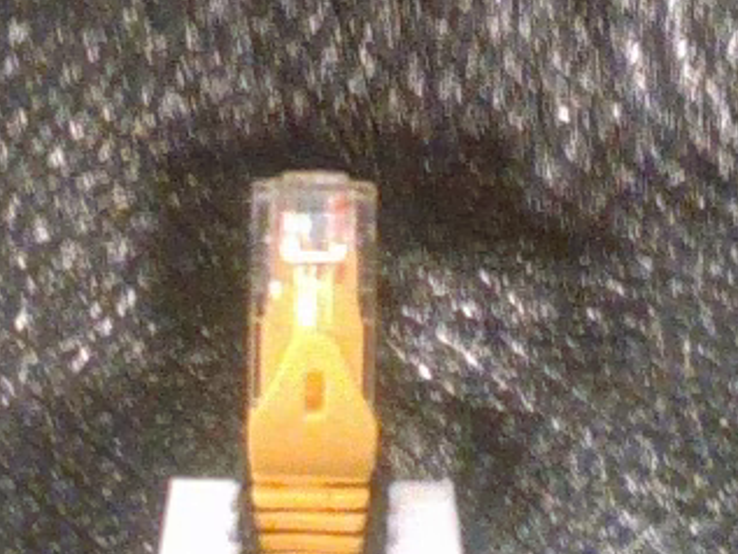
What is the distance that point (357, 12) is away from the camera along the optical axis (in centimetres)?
36.0

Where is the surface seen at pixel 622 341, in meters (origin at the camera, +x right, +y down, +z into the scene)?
(0.062, 0.016, 0.353)

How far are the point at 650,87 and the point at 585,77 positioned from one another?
0.054ft

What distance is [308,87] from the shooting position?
358mm

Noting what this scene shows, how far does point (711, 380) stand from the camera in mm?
353

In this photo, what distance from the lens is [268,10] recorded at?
36.0 cm

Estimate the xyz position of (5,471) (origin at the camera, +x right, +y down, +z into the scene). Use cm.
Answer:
(-8.8, 4.7, 34.6)

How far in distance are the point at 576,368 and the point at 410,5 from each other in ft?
0.33

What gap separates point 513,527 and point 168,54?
0.477ft

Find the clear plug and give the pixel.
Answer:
(315,238)

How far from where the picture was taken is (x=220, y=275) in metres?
0.35

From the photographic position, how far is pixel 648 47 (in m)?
0.36

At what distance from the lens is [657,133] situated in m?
0.36

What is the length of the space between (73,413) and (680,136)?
0.545ft

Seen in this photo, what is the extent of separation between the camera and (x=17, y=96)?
35.6cm
